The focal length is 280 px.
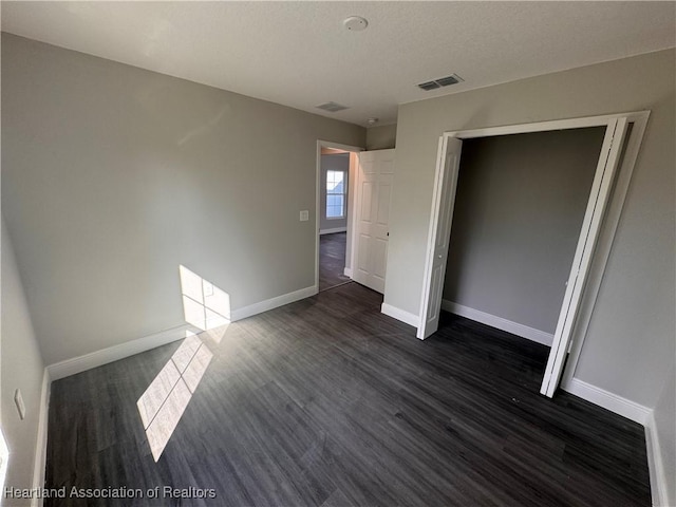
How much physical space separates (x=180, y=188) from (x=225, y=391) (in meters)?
1.93

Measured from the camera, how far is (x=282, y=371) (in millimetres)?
2586

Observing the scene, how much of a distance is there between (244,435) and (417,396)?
1.38m

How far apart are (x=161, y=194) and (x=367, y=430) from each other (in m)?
2.69

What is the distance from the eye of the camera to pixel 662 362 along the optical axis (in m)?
2.01

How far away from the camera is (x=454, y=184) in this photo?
2.95 m

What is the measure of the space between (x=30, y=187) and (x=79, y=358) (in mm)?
1462

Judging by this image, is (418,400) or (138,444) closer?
(138,444)

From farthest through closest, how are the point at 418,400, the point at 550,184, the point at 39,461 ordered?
the point at 550,184
the point at 418,400
the point at 39,461

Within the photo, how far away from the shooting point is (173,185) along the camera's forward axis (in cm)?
269

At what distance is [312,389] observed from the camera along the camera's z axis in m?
2.37

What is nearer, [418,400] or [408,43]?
[408,43]

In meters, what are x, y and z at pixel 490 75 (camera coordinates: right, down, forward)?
(1.27, -1.48, 2.32)

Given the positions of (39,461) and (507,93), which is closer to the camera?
(39,461)

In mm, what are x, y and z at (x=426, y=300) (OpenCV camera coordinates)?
(969, 516, 3055)

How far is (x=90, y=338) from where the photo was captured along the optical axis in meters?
2.47

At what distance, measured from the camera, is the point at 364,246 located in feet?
15.3

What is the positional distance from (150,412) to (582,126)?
154 inches

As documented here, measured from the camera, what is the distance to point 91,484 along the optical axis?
158 cm

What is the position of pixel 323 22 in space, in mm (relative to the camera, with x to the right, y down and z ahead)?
(-84, -1352, 1630)

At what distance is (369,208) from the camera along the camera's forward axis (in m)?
4.44

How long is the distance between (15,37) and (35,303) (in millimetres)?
1872

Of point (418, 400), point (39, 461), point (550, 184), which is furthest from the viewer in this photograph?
point (550, 184)
